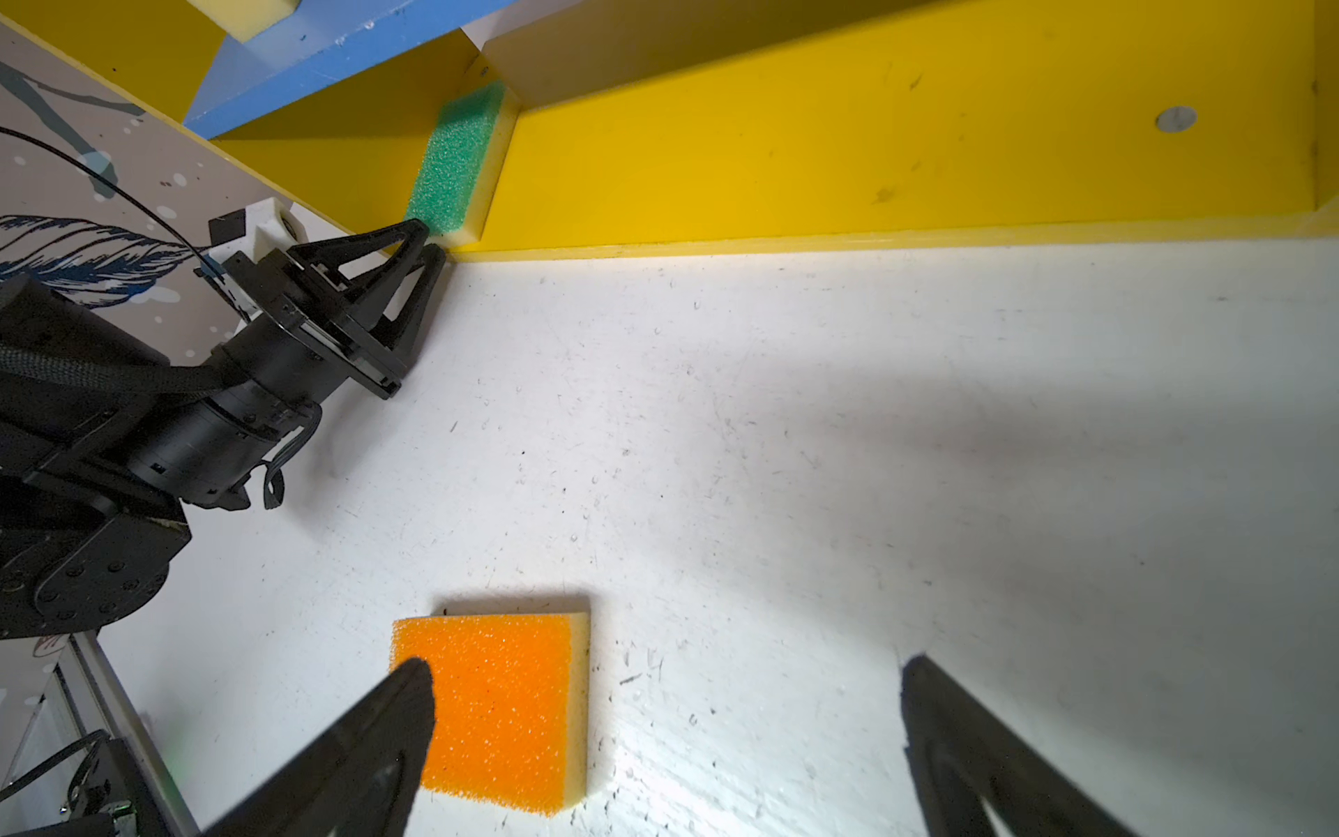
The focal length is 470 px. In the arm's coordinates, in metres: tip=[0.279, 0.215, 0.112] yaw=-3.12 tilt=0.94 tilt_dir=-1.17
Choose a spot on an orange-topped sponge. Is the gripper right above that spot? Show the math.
Orange-topped sponge: at (492, 717)
Spot straight below the gripper: (787, 647)
Gap right in the image ≈ -0.131 m
Gap up in the image ≈ -0.027 m
Image right, in the arm's axes = (cos(yaw), sin(yaw)) = (cos(-3.12), sin(-3.12)) = (-1.000, -0.022)
Image up, in the arm's axes = (-sin(yaw), cos(yaw)) = (0.022, -1.000)
Move = gap right × image right + gap up × image up = -0.131 × (-1.000, -0.022) + (-0.027) × (0.022, -1.000) = (0.130, 0.030) m
Goal = tip + move = (0.279, 0.215) + (0.130, 0.030) = (0.409, 0.245) m
Distance to move = √(0.130² + 0.030²) = 0.133 m
Lined up (within 0.02 m)? 0.133 ≥ 0.02, so no
